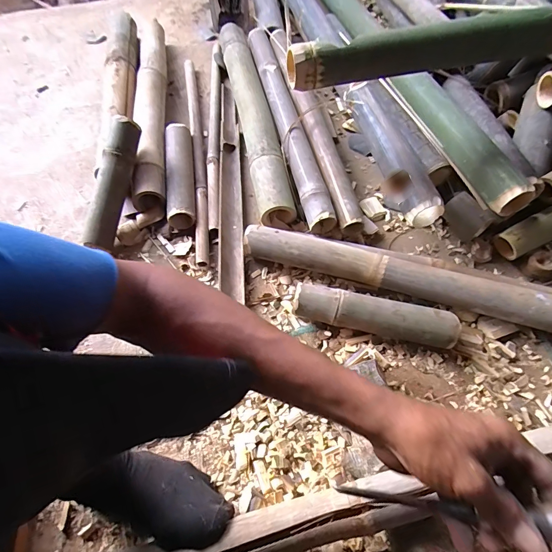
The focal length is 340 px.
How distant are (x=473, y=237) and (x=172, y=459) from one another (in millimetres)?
644

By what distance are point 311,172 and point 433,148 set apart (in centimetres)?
24.3

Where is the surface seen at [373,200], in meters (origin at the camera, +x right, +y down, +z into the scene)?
(0.205, -0.158, 0.712)

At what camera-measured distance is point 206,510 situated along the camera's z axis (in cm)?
41.7

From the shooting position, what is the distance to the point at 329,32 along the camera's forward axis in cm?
87.0

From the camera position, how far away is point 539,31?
51.0 cm

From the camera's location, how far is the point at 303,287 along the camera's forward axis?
22.26 inches

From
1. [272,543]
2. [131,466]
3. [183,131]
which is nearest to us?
[272,543]

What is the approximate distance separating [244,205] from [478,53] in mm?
479

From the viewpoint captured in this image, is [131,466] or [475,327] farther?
[475,327]

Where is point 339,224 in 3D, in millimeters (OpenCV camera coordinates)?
(121, -98, 651)

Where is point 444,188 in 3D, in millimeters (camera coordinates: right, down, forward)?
(351, -183, 705)

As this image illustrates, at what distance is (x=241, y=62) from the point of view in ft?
2.75

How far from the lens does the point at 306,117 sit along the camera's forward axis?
733 millimetres

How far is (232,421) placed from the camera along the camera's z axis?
20.83 inches

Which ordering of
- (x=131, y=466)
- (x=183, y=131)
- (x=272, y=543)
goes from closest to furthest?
(x=272, y=543)
(x=131, y=466)
(x=183, y=131)

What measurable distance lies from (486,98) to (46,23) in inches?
51.96

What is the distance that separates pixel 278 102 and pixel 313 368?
679 mm

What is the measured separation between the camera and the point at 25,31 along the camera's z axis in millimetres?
1058

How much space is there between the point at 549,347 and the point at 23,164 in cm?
114.2

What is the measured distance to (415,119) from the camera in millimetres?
710

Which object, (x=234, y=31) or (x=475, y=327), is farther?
(x=234, y=31)

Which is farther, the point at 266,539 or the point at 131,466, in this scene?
the point at 131,466
